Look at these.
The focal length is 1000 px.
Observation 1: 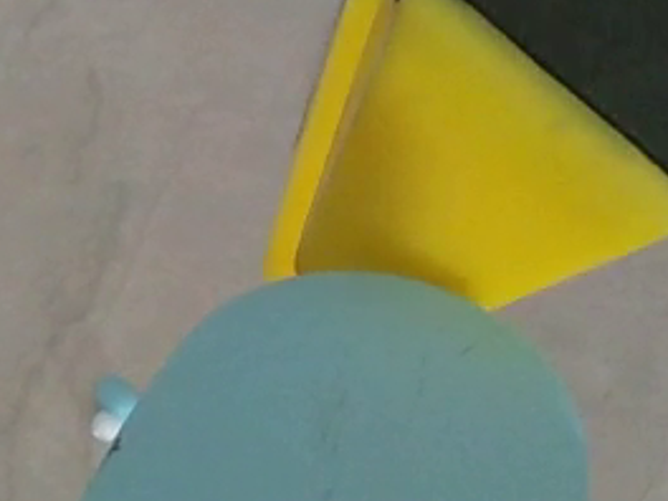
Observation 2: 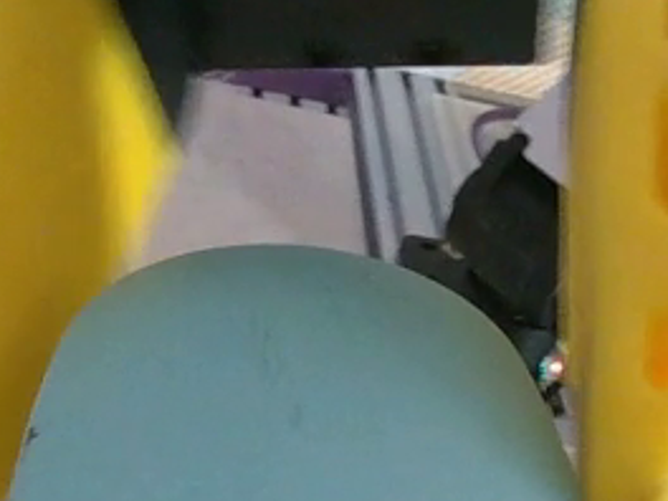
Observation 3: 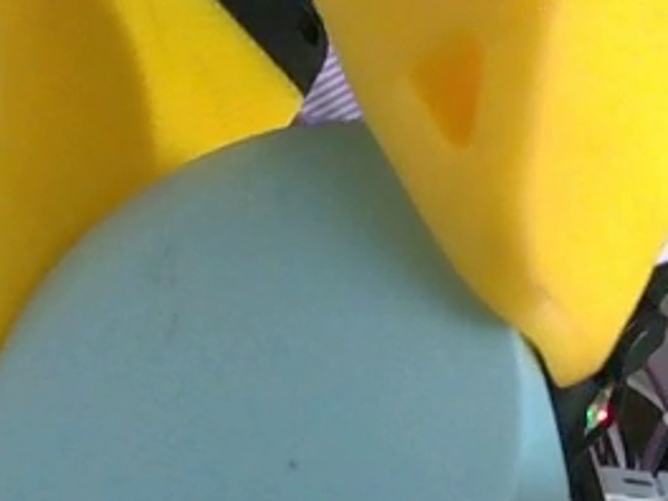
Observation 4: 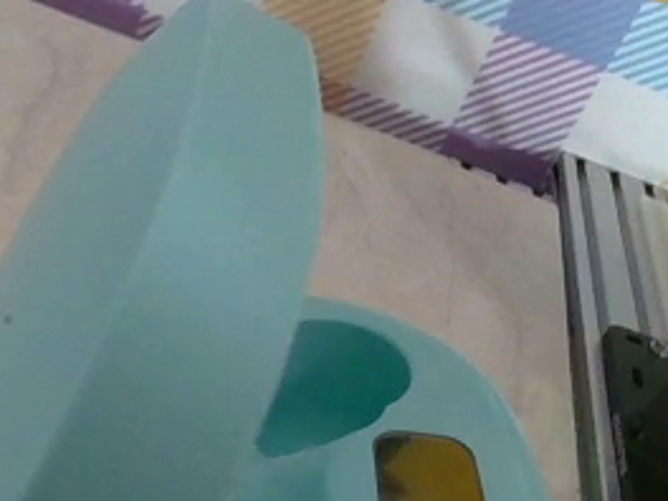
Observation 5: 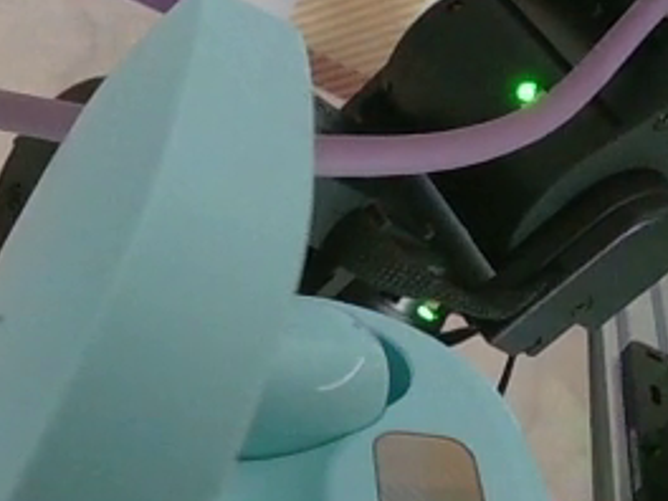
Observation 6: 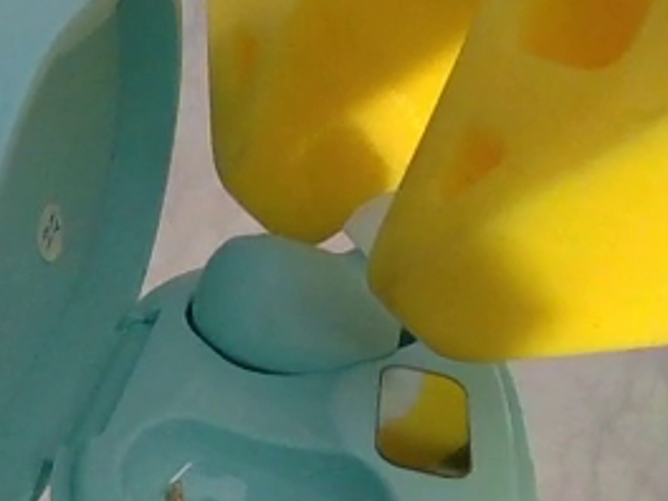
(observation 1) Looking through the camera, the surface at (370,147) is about 9.8 centimetres away.
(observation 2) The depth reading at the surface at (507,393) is 7.8 centimetres.
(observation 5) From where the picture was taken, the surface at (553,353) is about 59.7 centimetres away.
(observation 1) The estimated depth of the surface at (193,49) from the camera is 58.9 centimetres.
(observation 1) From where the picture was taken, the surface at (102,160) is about 51.4 centimetres away.
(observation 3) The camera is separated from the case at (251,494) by 6.0 centimetres.
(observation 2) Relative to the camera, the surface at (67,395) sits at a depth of 7.4 centimetres.
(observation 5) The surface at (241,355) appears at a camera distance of 5.1 centimetres.
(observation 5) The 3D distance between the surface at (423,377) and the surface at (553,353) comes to 52.3 centimetres.
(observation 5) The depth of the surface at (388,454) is 8.1 centimetres.
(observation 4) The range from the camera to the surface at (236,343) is 5.1 centimetres.
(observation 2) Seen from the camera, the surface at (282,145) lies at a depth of 68.8 centimetres.
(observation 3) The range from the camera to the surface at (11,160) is 8.1 centimetres.
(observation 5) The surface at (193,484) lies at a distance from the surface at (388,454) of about 3.3 centimetres.
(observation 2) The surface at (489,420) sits 7.5 centimetres from the camera.
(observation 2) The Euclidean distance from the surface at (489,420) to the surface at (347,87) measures 73.6 centimetres.
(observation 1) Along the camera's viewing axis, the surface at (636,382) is 45.7 centimetres out.
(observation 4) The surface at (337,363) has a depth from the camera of 9.6 centimetres.
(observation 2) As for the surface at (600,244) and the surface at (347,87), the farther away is the surface at (347,87).
